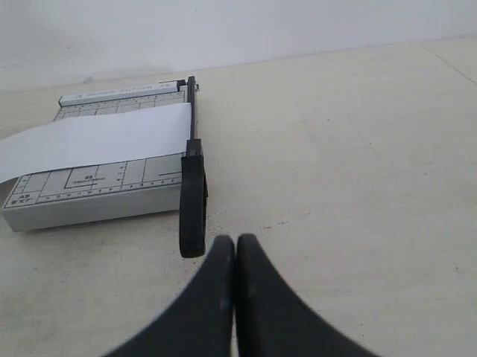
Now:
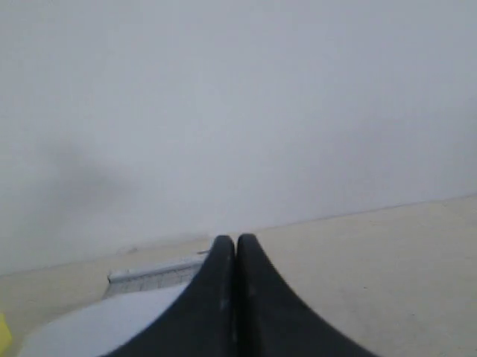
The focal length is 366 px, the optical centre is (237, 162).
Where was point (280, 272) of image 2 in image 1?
[244, 105]
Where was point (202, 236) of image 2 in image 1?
[163, 70]
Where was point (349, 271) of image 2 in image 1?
[314, 105]
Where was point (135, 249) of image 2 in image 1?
[88, 78]
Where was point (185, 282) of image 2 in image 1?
[144, 108]
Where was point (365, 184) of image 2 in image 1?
[344, 18]
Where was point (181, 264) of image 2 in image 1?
[139, 91]
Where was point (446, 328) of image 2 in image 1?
[400, 156]
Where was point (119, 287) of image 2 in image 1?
[71, 110]
